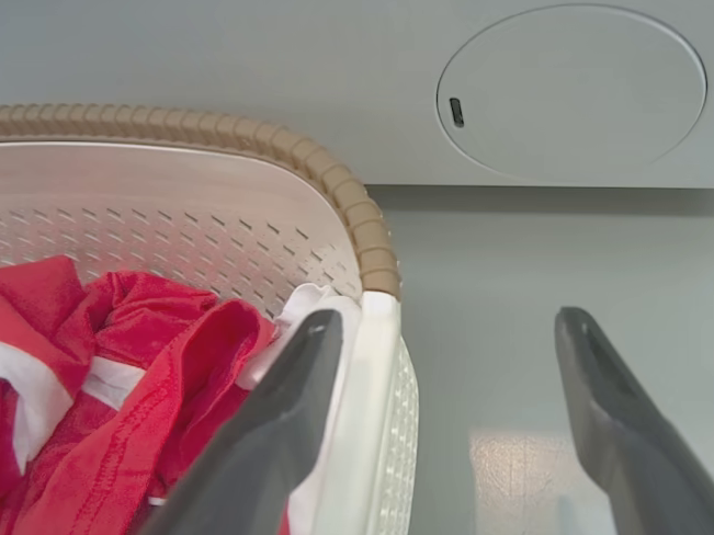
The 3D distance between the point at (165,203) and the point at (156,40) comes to 6.7 cm.
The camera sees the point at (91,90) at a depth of 28.5 cm.
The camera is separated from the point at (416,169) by 29.2 cm.
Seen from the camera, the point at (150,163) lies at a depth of 23.3 cm.
